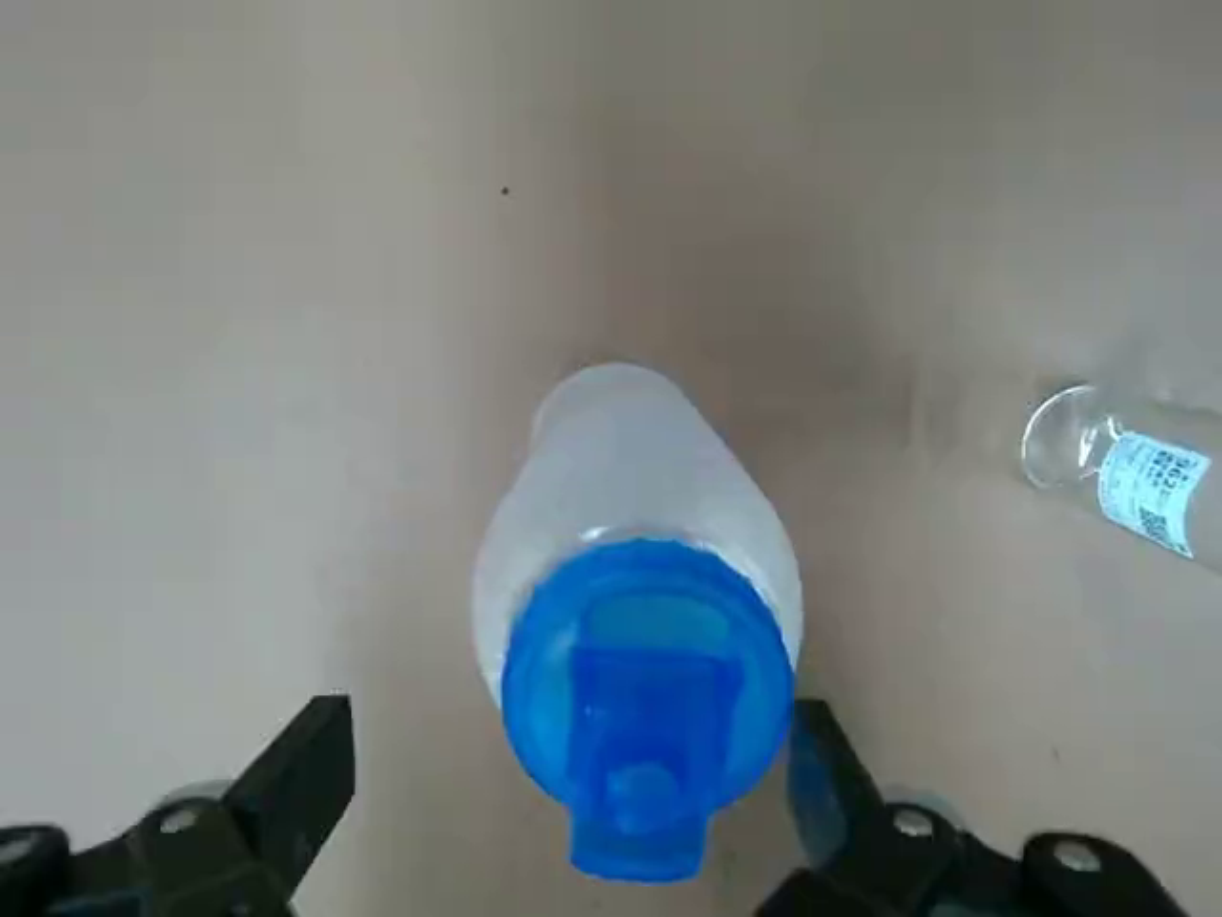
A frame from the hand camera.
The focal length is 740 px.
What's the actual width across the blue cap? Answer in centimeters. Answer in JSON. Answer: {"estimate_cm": 5.3}
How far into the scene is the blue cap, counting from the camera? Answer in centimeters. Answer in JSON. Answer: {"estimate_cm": 12.5}
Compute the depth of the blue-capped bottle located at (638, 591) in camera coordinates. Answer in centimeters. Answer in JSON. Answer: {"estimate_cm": 13.1}
